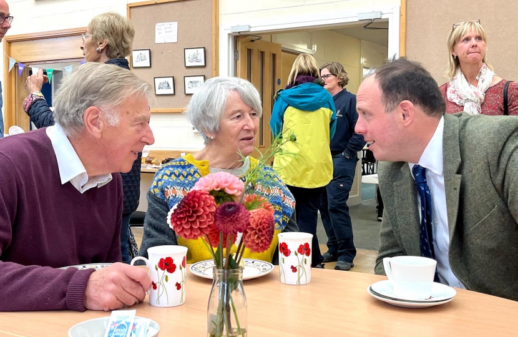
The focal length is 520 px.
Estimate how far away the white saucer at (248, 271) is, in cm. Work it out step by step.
Opposite edges: (188, 269), (273, 269)
Physical size ≈ 24.0 cm
Size in pixels = 273 - 188 = 85 px
Depth = focal length * physical size / size in pixels = 520 * 24.0 / 85 = 146.8 cm
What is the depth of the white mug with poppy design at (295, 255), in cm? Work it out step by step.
Opposite edges: (295, 232), (295, 285)
Physical size ≈ 13.9 cm
Size in pixels = 285 - 232 = 53 px
Depth = focal length * physical size / size in pixels = 520 * 13.9 / 53 = 136.4 cm
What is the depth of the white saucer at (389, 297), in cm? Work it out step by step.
Opposite edges: (366, 289), (456, 294)
Physical size ≈ 20.9 cm
Size in pixels = sqrt((456 - 366)^2 + (294 - 289)^2) = 90 px
Depth = focal length * physical size / size in pixels = 520 * 20.9 / 90 = 120.8 cm
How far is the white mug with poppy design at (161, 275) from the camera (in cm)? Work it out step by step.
Opposite edges: (159, 245), (158, 306)
Physical size ≈ 14.0 cm
Size in pixels = sqrt((159 - 158)^2 + (306 - 245)^2) = 61 px
Depth = focal length * physical size / size in pixels = 520 * 14.0 / 61 = 119.3 cm
